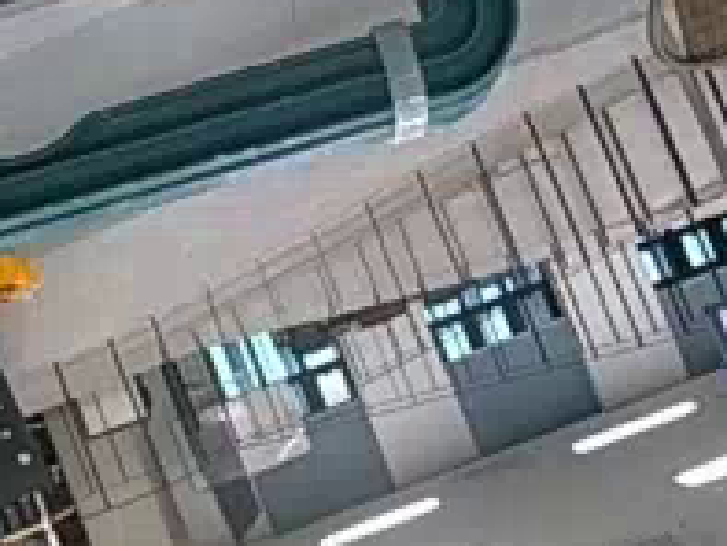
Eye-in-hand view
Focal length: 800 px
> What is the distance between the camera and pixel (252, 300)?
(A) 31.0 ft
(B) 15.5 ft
(B) 15.5 ft
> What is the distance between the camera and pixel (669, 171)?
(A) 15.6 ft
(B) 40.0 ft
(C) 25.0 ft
(A) 15.6 ft
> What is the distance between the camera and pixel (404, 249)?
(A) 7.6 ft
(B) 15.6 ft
(B) 15.6 ft
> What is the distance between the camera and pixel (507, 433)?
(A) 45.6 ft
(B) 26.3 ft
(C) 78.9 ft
(B) 26.3 ft
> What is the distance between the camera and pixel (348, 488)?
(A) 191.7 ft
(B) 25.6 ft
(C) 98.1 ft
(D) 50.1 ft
(B) 25.6 ft
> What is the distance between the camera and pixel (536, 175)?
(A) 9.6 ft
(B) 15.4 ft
(B) 15.4 ft
